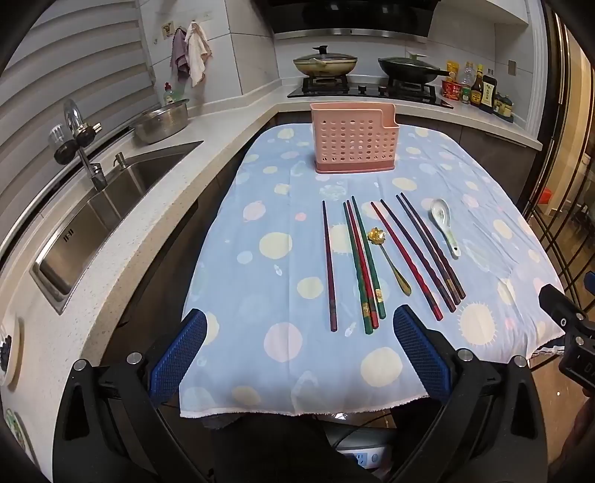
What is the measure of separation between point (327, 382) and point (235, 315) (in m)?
0.140

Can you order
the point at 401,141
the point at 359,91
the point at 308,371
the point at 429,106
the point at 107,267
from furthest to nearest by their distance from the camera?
the point at 359,91
the point at 429,106
the point at 401,141
the point at 107,267
the point at 308,371

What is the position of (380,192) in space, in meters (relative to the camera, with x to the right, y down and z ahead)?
(0.158, -0.093, 0.413)

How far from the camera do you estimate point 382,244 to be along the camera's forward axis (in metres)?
0.328

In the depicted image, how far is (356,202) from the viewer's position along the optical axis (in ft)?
1.307

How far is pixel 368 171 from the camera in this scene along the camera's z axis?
18.48 inches

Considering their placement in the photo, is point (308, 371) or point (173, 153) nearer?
point (308, 371)

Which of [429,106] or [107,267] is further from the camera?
[429,106]

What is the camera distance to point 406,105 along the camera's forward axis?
0.696 meters

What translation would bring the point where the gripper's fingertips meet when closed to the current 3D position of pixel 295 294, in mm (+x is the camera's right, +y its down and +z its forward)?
(-3, 33, 155)

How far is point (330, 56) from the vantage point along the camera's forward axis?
802 millimetres

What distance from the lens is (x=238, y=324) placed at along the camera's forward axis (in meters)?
0.262

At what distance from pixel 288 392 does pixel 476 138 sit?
3.602ft

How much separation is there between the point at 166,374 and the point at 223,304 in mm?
228

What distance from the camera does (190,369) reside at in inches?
8.75

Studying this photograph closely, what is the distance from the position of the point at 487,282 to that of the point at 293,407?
1.029ft

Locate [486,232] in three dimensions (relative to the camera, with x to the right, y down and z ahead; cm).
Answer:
(34.8, -1.6, 31.6)

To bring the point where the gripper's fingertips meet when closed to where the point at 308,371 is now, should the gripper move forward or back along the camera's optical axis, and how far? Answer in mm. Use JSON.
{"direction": "forward", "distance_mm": 86}

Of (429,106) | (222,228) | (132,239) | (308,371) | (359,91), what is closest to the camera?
(308,371)

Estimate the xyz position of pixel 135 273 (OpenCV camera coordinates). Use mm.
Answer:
(-248, 49, 282)

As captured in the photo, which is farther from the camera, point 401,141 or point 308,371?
point 401,141

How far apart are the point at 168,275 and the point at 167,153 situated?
0.447 metres

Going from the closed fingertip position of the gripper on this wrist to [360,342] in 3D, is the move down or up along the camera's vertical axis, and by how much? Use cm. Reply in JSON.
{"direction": "down", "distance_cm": 7.9}

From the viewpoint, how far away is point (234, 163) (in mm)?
584

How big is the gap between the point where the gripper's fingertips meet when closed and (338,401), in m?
0.151

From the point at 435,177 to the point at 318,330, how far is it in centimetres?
42.8

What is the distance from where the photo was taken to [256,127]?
66.3 cm
